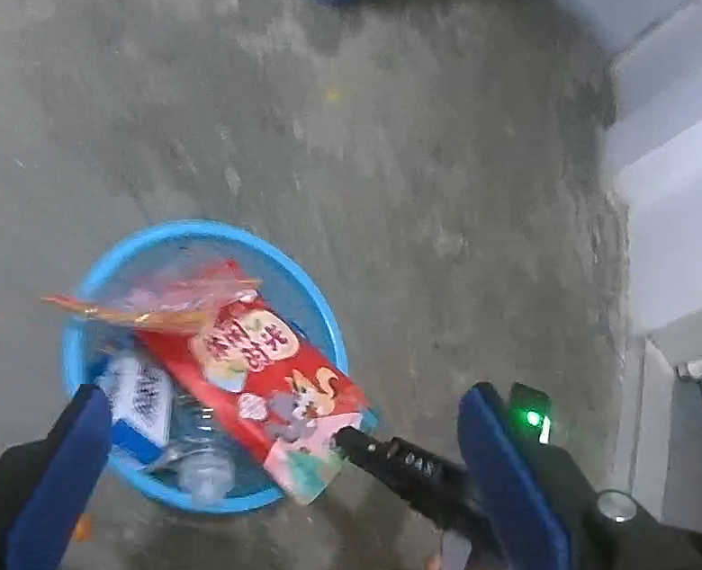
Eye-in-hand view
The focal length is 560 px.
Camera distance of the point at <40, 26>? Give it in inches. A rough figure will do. It's 27 inches away.
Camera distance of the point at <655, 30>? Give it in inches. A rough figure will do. It's 80 inches away.
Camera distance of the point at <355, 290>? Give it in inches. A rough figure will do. It's 33 inches away.
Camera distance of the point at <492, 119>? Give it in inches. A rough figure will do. It's 51 inches away.
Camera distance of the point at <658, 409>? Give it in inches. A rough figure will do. It's 49 inches away.
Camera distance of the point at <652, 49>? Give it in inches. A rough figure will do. It's 77 inches away.
